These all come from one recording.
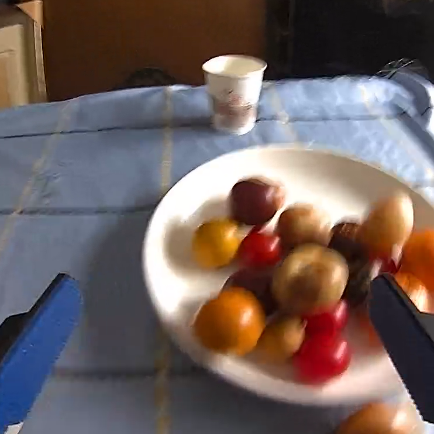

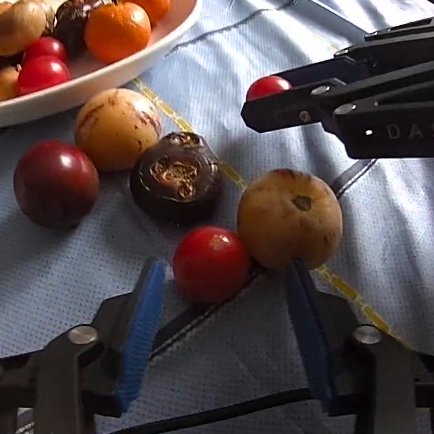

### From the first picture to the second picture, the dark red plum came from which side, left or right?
Right

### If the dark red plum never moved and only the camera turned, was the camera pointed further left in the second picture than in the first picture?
No

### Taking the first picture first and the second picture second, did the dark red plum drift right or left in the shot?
Left

